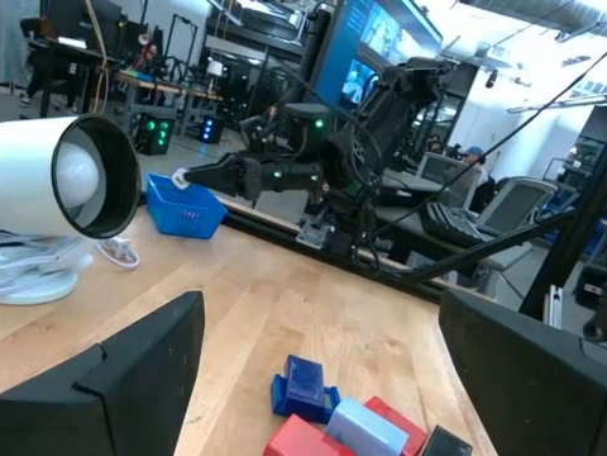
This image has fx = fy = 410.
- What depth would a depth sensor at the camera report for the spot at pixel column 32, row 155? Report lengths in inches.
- 12.0 inches
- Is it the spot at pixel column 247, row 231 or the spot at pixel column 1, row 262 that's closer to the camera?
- The spot at pixel column 1, row 262
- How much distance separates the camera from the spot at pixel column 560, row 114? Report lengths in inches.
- 161.9 inches
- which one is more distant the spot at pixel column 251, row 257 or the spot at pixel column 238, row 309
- The spot at pixel column 251, row 257
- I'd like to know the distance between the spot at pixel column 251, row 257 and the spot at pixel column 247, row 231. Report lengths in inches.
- 4.8 inches
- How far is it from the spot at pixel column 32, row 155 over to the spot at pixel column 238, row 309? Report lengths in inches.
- 10.9 inches
